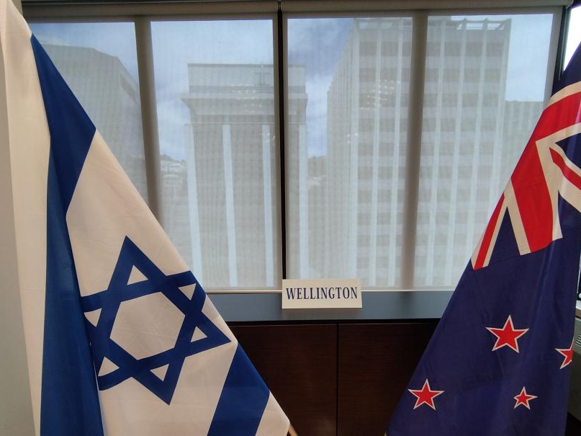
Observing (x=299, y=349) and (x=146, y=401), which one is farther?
(x=299, y=349)

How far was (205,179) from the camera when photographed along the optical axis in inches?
70.4

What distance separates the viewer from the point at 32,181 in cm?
59

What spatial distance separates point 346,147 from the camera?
67.9 inches

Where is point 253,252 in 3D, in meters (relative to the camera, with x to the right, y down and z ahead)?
(-0.25, 0.24, 1.85)

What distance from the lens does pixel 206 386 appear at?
0.71 metres

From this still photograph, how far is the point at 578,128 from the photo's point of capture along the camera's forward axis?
2.40ft

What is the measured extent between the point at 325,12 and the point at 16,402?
2152 mm

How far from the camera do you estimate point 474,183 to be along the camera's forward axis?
1.72 m

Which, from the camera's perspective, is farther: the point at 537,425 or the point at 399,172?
the point at 399,172

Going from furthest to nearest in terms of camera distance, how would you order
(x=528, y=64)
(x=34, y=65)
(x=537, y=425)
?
(x=528, y=64), (x=537, y=425), (x=34, y=65)

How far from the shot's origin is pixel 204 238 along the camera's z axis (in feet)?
6.04

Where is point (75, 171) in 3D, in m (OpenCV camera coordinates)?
(-0.49, -0.10, 0.63)

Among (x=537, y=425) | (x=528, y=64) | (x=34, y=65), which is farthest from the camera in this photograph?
(x=528, y=64)

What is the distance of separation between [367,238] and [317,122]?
0.83m

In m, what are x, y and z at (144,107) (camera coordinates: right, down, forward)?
(-0.91, -0.70, 1.72)

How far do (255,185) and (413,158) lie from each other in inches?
41.1

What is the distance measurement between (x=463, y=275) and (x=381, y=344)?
1.55 ft

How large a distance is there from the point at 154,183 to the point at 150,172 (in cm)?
7

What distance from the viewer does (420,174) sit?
1.74m

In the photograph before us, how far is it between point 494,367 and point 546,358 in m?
0.14

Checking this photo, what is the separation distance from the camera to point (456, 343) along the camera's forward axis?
86 centimetres

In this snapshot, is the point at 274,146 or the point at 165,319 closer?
the point at 165,319
